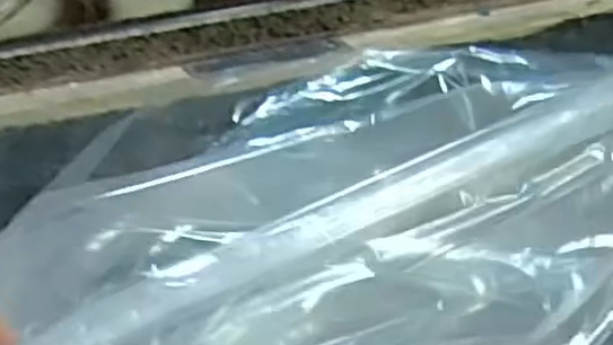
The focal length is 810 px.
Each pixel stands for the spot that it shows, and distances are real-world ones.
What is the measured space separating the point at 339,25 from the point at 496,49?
9.7 cm

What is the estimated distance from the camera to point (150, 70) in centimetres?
49.2

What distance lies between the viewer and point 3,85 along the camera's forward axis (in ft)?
1.58

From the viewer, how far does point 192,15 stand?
0.48 meters

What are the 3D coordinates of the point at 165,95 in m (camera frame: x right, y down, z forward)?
(-0.082, -0.045, 0.475)

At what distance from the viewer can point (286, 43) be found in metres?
0.49

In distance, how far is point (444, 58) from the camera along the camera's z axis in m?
0.47

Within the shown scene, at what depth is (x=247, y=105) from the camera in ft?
1.49

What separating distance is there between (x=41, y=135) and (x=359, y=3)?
0.655 ft

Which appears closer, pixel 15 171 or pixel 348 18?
pixel 15 171

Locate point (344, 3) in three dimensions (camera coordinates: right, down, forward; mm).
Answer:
(23, -102, 484)

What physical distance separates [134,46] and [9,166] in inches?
3.93

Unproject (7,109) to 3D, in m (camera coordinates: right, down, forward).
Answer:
(-0.175, -0.037, 0.480)

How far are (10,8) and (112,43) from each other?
0.343ft

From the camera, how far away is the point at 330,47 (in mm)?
492

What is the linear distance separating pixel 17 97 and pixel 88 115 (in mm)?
52

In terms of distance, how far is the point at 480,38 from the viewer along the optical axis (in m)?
0.48

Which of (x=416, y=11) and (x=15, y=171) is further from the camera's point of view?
(x=416, y=11)

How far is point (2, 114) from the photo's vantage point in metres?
0.48

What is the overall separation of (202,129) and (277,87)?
0.176ft

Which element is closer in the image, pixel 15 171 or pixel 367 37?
pixel 15 171
